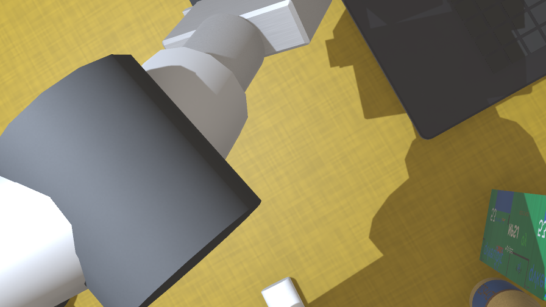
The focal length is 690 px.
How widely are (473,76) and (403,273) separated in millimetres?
196

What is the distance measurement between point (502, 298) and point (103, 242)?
0.405 metres

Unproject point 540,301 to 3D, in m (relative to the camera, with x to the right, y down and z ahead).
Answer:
(0.248, 0.137, 0.637)

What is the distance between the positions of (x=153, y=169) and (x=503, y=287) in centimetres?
42.7

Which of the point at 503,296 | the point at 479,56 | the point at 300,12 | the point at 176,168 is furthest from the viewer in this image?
the point at 479,56

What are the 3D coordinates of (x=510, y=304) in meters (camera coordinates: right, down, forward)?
(0.189, 0.120, 0.547)

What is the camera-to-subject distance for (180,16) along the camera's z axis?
67.8 centimetres

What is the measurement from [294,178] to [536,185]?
0.226m

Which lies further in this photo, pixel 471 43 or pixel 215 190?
pixel 471 43

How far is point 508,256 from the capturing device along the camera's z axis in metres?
0.541

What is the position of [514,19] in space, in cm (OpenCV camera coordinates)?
(22.2, -12.4, 63.3)

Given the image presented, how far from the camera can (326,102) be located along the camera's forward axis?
66.1 cm

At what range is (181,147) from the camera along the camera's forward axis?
0.263 meters

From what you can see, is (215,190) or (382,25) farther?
(382,25)

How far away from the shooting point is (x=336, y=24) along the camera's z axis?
2.173 feet

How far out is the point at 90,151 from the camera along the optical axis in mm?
250

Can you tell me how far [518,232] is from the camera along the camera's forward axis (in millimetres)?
526

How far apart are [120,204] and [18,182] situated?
4.3 cm

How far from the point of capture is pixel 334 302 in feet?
2.151

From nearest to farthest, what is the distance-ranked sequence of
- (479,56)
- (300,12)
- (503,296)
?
1. (300,12)
2. (503,296)
3. (479,56)

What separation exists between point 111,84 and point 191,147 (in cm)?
3.8

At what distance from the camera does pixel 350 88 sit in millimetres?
659

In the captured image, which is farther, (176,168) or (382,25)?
(382,25)
